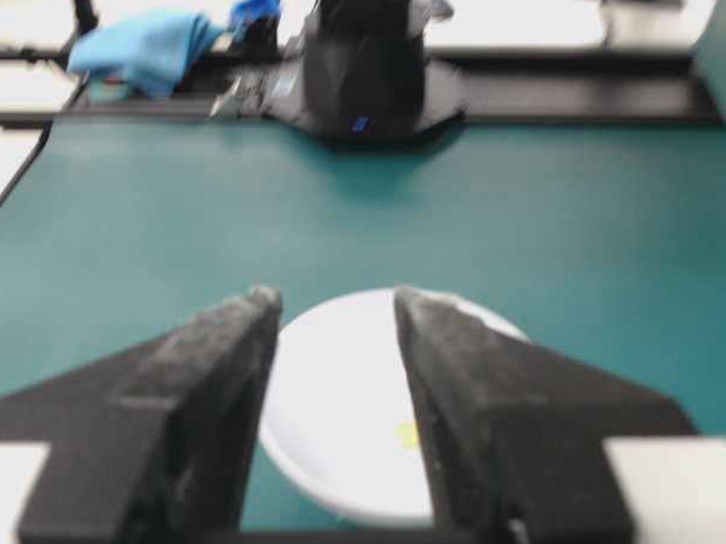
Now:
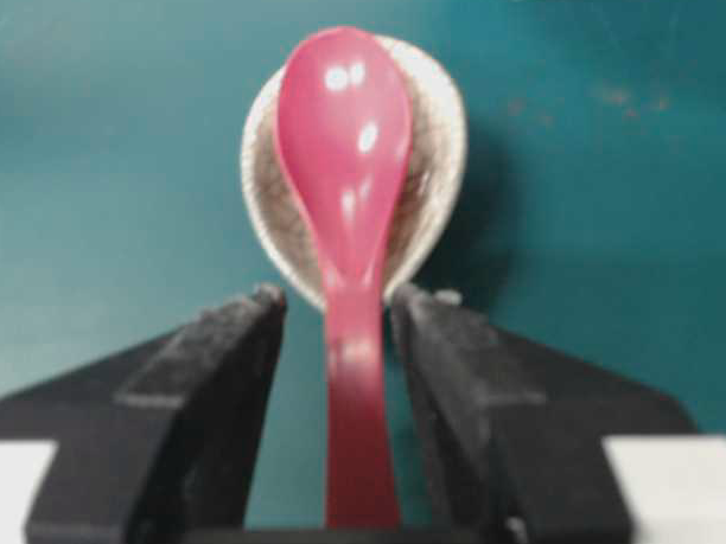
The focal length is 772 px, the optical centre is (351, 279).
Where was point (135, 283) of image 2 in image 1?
out of view
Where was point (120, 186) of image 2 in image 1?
out of view
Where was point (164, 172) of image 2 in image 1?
out of view
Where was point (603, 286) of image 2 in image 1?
out of view
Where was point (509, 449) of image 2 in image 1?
on the gripper
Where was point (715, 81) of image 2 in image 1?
out of view
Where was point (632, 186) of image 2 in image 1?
out of view
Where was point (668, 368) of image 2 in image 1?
out of view
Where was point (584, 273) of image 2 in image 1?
out of view
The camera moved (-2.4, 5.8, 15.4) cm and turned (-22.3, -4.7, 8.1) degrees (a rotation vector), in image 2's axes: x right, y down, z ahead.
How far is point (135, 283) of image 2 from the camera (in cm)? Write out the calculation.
Match in image 1: out of view, so can't triangulate
Depth by eye ≈ 23.2 cm
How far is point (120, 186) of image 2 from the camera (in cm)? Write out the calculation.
Match in image 1: out of view, so can't triangulate
Depth by eye ≈ 25.1 cm
